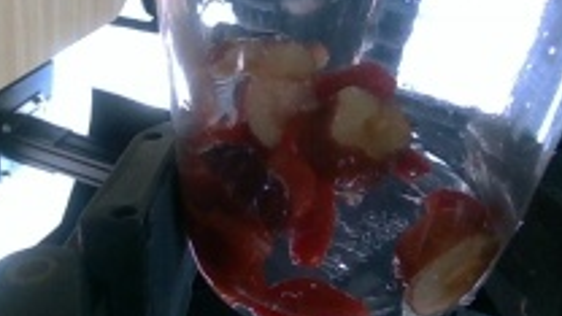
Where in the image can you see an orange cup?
I don't see an orange cup.
If you measured straight from the spot at pixel (325,28) to the cup @ (352,87) with a ruler, what would you get?
~0.008 m
Estimate the true distance between the spot at pixel (317,139) and the spot at pixel (55,209).
~1.472 m
How far from the camera would you say the spot at pixel (385,85) is?
~0.065 m
